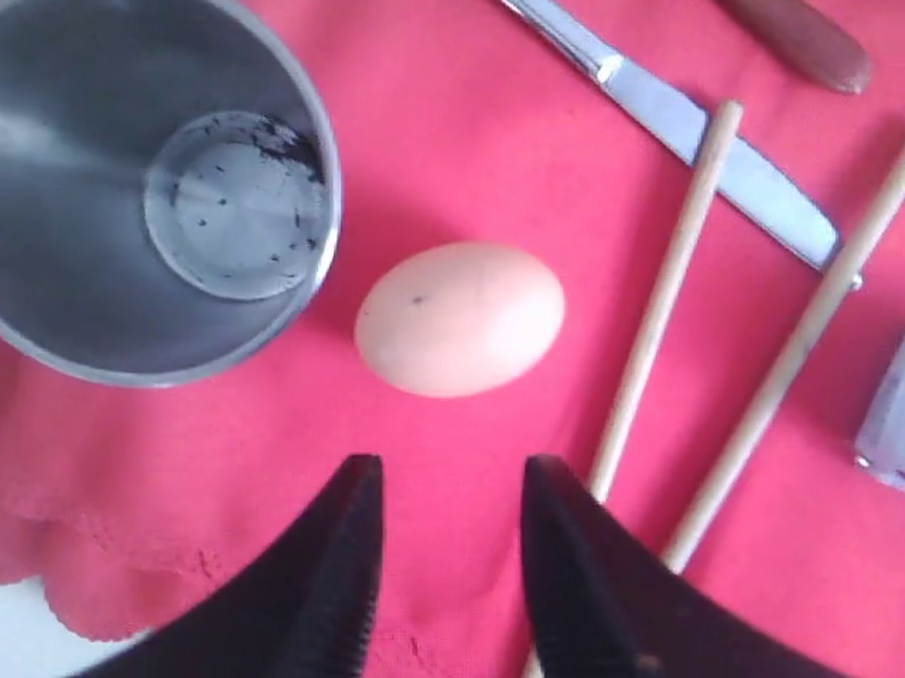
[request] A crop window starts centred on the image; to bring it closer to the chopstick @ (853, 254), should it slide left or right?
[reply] Right
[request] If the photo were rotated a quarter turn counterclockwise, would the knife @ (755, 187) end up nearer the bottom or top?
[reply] Top
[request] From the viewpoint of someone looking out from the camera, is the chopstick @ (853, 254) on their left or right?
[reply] Right
